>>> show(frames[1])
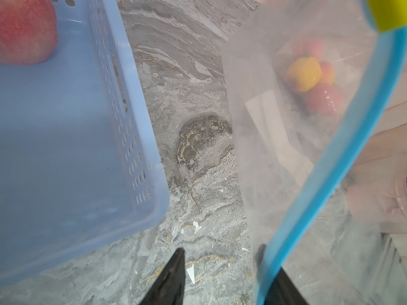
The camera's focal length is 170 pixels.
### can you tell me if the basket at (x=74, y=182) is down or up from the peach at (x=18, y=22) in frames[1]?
Down.

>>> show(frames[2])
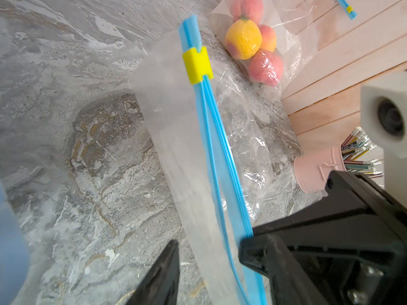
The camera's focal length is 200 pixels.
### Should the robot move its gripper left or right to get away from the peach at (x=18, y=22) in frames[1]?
Right.

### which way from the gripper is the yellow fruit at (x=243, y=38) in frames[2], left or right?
Right.

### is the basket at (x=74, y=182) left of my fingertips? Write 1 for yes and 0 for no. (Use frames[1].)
1

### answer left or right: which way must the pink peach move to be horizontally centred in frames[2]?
Left.

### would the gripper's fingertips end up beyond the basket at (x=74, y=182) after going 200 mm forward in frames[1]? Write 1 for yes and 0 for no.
1

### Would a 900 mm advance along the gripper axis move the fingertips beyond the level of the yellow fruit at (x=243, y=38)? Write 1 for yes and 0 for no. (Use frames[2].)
1

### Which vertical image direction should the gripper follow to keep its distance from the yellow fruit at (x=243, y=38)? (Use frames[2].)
Down.

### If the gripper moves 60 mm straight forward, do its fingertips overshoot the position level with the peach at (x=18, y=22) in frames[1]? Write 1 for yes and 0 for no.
0

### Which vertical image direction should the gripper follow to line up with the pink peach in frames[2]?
Up.

